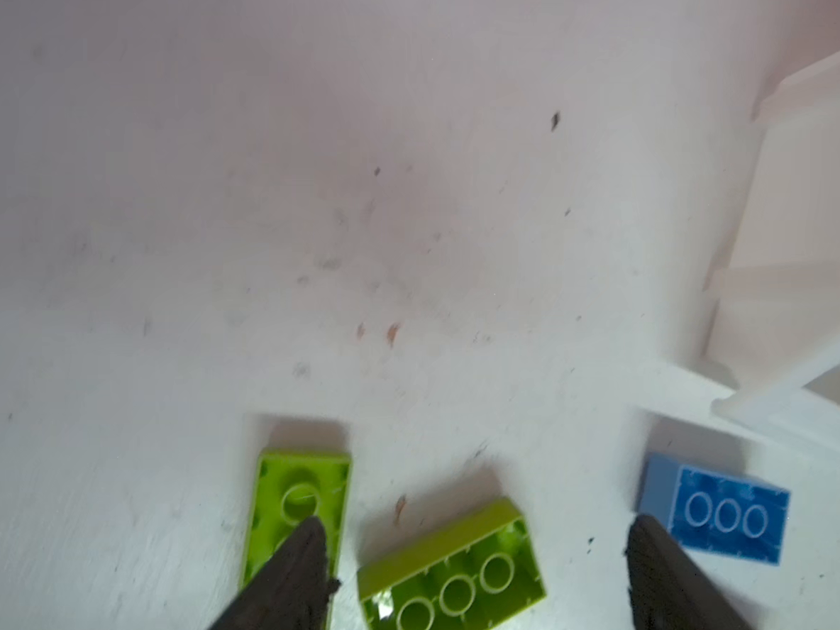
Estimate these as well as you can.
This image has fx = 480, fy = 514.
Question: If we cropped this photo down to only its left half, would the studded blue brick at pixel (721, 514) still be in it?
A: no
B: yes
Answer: A

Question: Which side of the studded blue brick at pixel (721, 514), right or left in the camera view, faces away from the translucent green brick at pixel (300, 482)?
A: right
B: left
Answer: A

